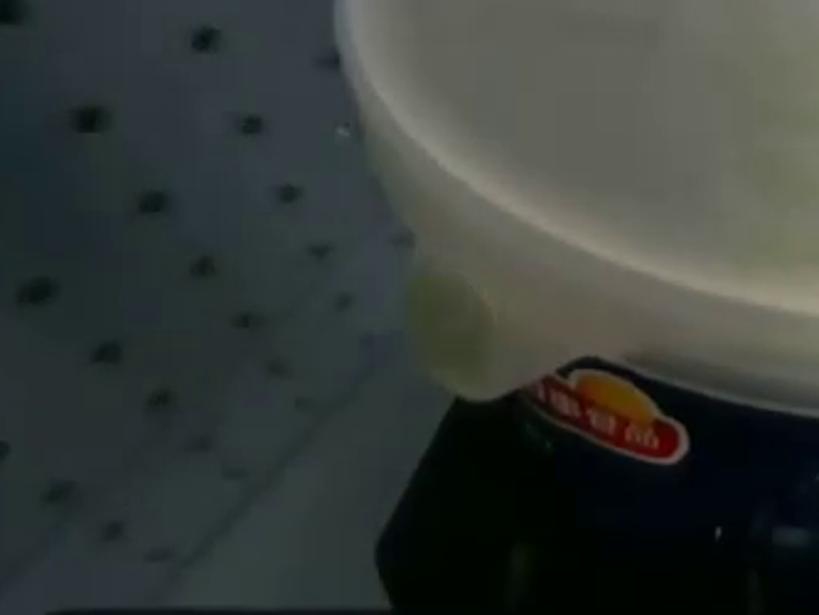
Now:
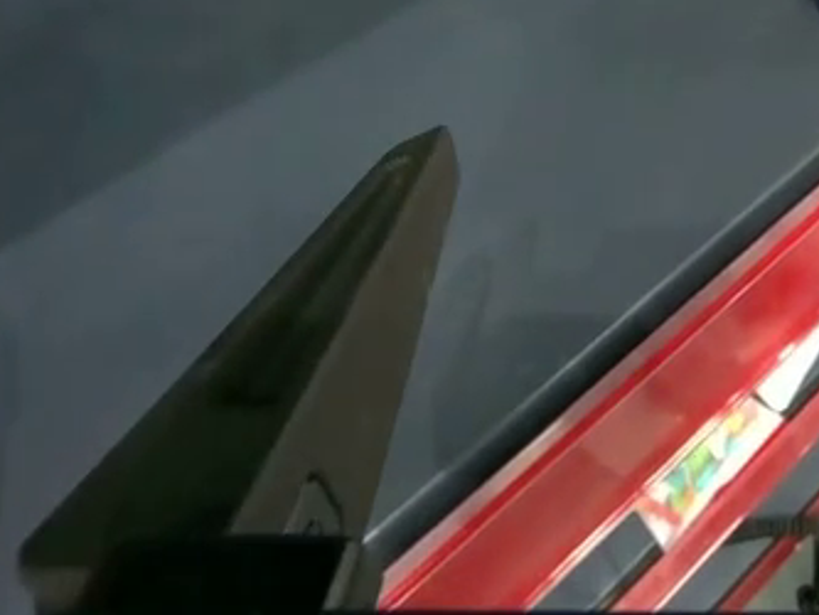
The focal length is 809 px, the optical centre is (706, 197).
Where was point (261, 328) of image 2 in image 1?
on the gripper
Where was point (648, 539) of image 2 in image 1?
out of view
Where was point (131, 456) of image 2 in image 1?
on the gripper
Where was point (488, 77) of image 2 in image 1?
out of view
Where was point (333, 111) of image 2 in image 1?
out of view
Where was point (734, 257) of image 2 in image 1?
out of view
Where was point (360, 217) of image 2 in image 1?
on the gripper
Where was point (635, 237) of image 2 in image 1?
out of view
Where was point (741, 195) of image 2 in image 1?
out of view
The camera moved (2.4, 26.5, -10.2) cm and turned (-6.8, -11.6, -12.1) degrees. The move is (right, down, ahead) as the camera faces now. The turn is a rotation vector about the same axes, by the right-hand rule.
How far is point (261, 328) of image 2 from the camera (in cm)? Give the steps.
Match in image 1: it moves with the camera, so can't triangulate
Depth ≈ 8.5 cm
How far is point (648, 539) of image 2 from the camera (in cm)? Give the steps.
Match in image 1: out of view, so can't triangulate
Depth ≈ 56.2 cm
